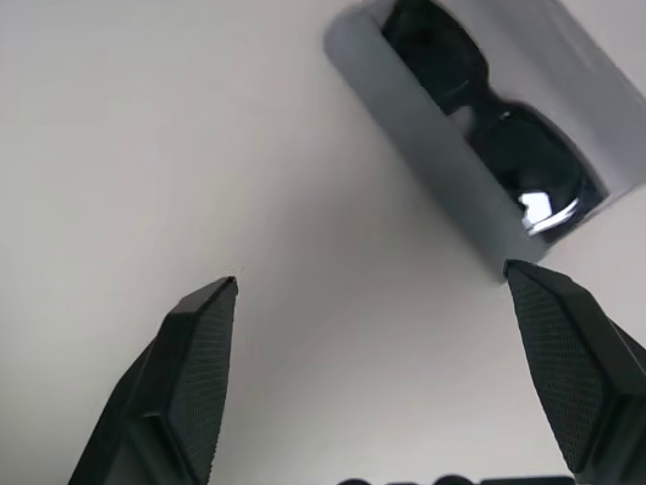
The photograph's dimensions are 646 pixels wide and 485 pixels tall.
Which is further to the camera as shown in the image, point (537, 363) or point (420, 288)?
point (420, 288)

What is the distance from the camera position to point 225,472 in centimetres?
21.7

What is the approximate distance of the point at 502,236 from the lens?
8.38 inches

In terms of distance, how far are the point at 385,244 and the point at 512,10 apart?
0.14m

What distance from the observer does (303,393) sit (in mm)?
224

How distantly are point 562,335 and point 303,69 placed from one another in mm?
210

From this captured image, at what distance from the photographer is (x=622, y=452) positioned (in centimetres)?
7.8

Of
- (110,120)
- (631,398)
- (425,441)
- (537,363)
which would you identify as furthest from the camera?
(110,120)

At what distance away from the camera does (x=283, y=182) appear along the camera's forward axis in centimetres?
24.8

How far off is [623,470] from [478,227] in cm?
15.0

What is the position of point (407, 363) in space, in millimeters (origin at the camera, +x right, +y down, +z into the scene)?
(41, 58, 226)

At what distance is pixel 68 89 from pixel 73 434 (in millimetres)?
177

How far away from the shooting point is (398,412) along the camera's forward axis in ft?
0.73

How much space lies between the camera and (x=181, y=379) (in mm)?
87

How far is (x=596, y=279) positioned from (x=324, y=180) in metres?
0.14

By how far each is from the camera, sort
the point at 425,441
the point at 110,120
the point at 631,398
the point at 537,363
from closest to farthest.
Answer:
the point at 631,398, the point at 537,363, the point at 425,441, the point at 110,120

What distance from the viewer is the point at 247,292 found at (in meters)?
0.24

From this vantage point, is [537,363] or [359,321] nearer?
[537,363]

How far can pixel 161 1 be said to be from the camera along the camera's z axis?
0.27m

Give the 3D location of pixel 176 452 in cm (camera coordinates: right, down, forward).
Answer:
(-2.6, 3.7, 8.4)

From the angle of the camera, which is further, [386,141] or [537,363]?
[386,141]

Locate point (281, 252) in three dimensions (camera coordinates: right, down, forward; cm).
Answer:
(-2.0, 0.5, 24.0)

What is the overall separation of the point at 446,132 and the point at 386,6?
0.07m
